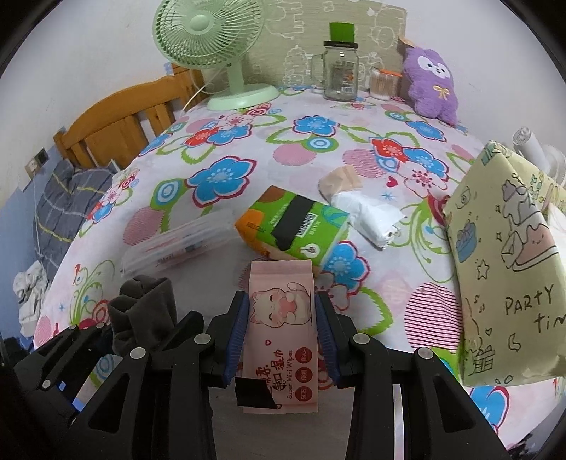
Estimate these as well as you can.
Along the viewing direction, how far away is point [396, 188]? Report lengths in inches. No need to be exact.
8 inches
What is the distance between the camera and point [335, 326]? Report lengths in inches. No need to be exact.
3 inches
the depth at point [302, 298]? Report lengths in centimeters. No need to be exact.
12 centimeters
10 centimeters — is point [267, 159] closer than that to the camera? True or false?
false
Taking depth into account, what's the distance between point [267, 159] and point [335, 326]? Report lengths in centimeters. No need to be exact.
22 centimeters
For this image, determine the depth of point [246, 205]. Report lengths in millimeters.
205 millimeters
